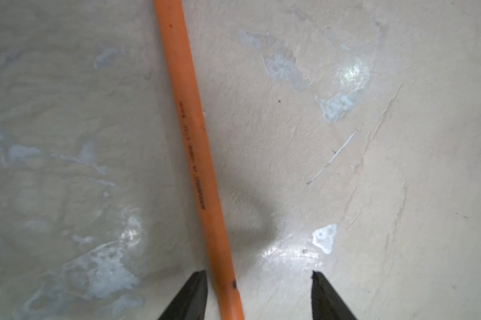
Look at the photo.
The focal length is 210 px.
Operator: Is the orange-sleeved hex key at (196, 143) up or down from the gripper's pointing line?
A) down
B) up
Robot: B
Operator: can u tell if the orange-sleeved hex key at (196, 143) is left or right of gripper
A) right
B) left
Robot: B
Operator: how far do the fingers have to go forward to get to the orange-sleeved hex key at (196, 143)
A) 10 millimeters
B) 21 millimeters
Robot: B
